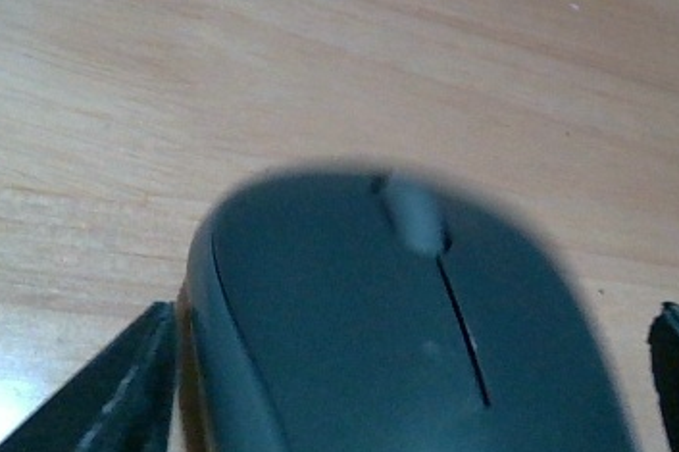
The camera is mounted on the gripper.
you're the gripper. is the mouse near (404,439) less than 3.4 cm from your fingertips?
Yes.
